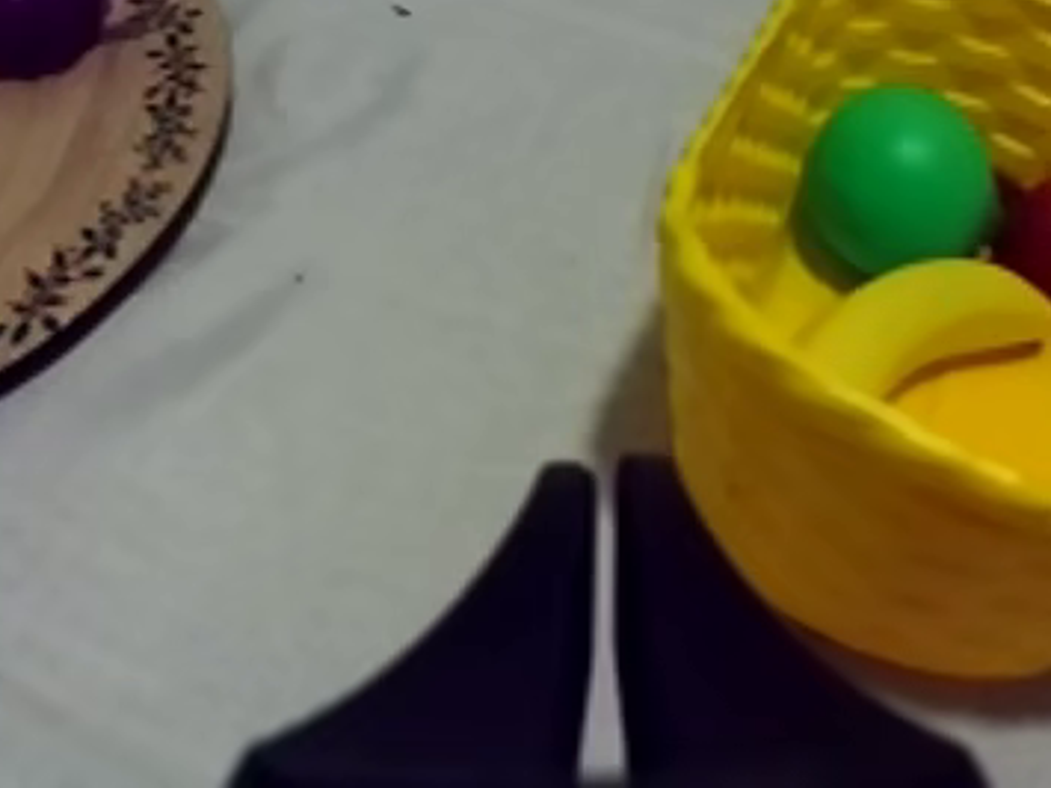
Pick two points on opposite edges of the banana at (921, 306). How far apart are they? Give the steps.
Physical span ≈ 3.1 cm
Endpoints: (907, 268), (942, 363)
Apparent span = √((942 − 907)² + (363 − 268)²) = 101 px
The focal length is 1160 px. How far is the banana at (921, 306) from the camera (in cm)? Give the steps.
Depth = focal length × physical span ÷ apparent span = 1160 × 3.1 ÷ 101 = 35.6 cm
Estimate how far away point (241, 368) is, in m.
0.315
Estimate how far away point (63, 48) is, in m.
0.377
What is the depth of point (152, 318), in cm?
31.9
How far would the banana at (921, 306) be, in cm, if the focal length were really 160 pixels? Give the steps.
Depth = focal length × physical span ÷ apparent span = 160 × 3.1 ÷ 101 = 4.9 cm
